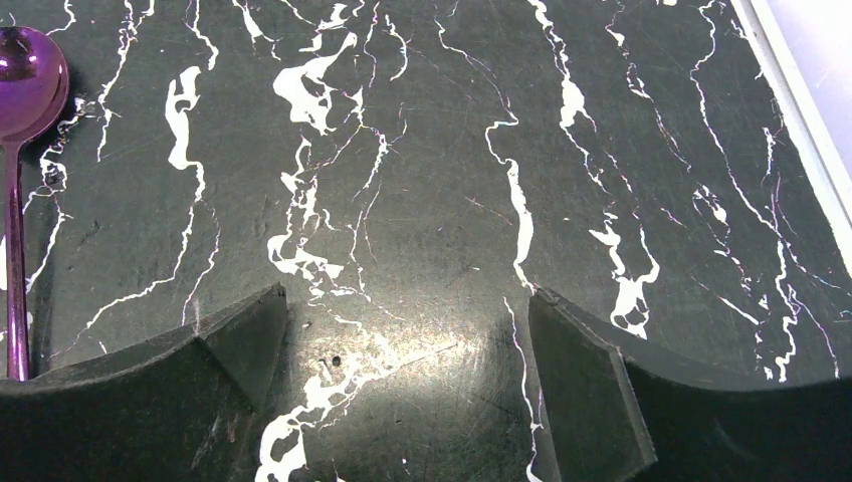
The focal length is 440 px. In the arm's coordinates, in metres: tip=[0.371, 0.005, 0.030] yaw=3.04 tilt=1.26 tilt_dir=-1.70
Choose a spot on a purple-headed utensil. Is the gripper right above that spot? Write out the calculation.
Purple-headed utensil: at (33, 67)
Going straight down, the gripper lands at: (401, 310)
Gap right in the picture ≈ -0.148 m
Gap up in the picture ≈ 0.091 m
Picture right, in the arm's axes = (cos(yaw), sin(yaw)) = (cos(3.04), sin(3.04)) = (-0.995, 0.101)
Picture up, in the arm's axes = (-sin(yaw), cos(yaw)) = (-0.101, -0.995)
Move = gap right × picture right + gap up × picture up = -0.148 × (-0.995, 0.101) + 0.091 × (-0.101, -0.995) = (0.138, -0.105) m
Goal = tip + move = (0.371, 0.005) + (0.138, -0.105) = (0.509, -0.100) m
Length of the move = √(0.138² + (-0.105)²) = 0.173 m
Lined up (within 0.02 m)? 0.173 ≥ 0.02, so no
